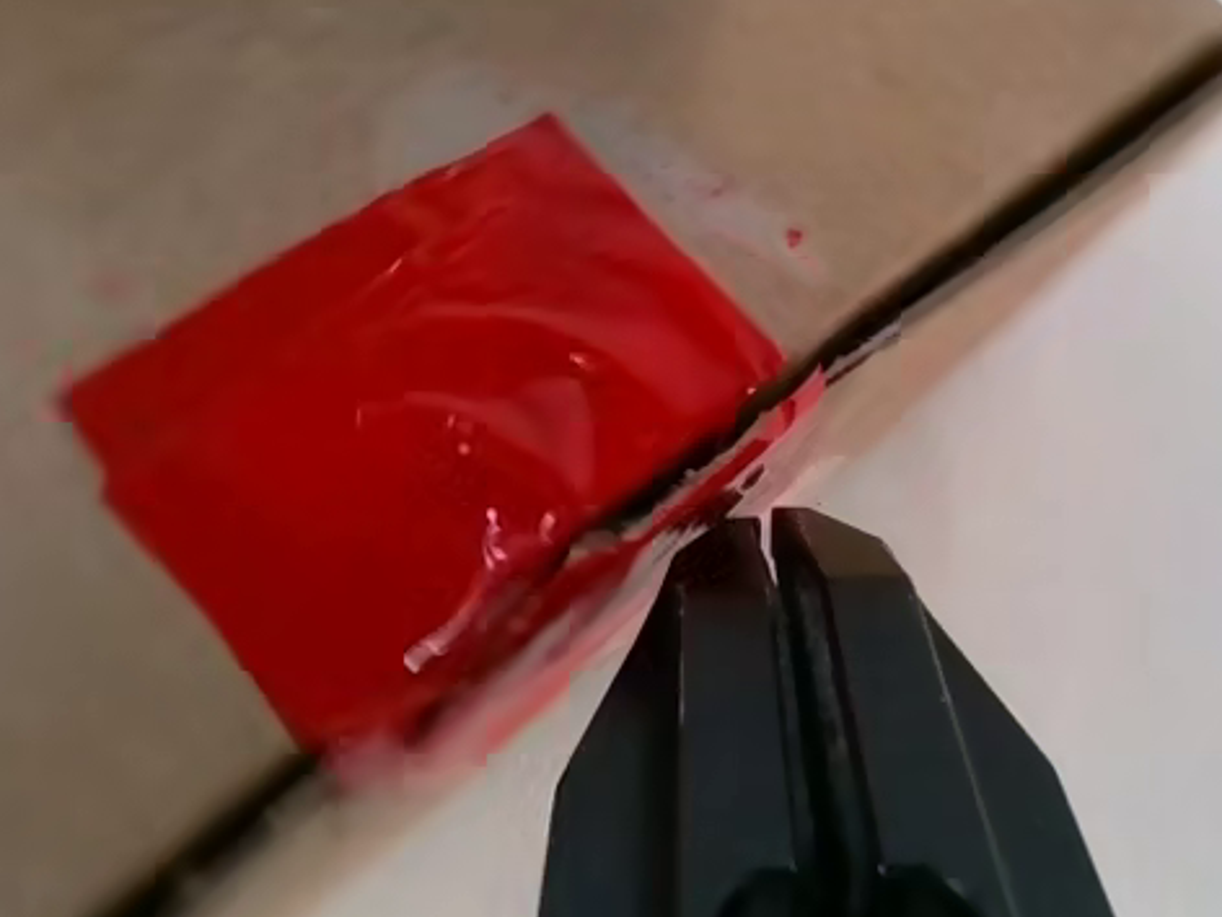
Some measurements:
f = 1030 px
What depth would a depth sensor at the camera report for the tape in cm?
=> about 6.7 cm
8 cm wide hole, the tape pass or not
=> yes
